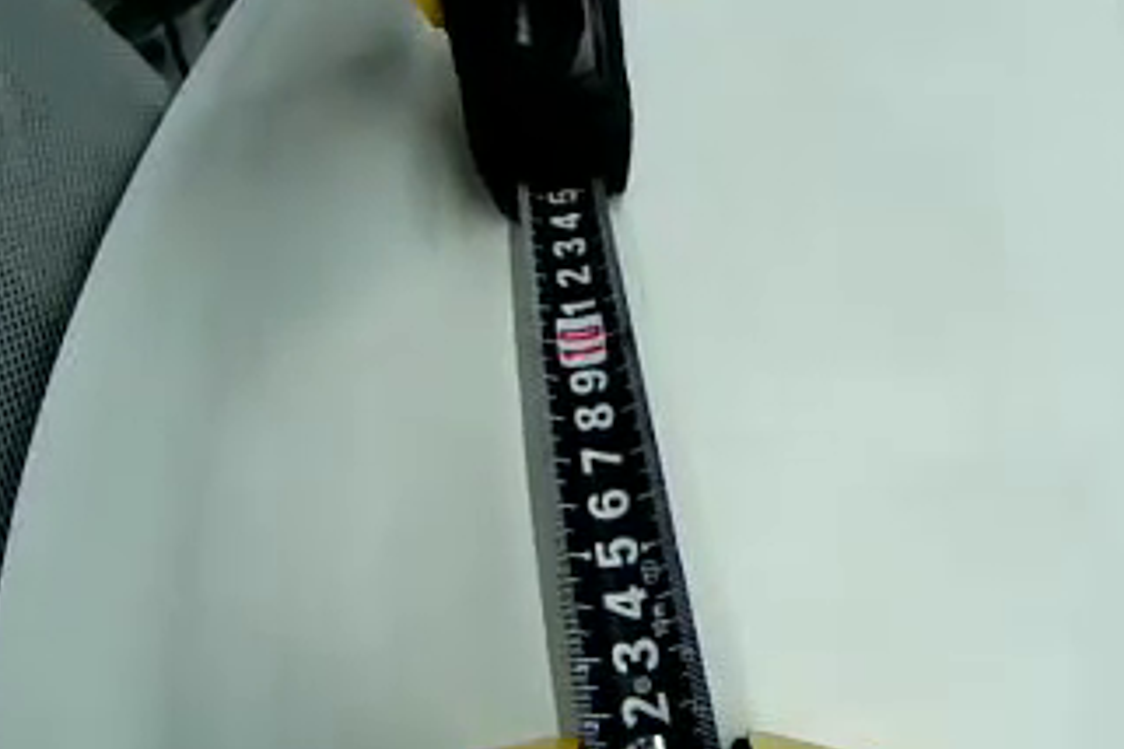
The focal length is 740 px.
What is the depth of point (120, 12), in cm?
102.4
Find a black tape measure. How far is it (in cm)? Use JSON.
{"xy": [639, 698], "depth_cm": 11.7}
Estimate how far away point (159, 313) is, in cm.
19.5
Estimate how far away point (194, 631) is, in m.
0.14
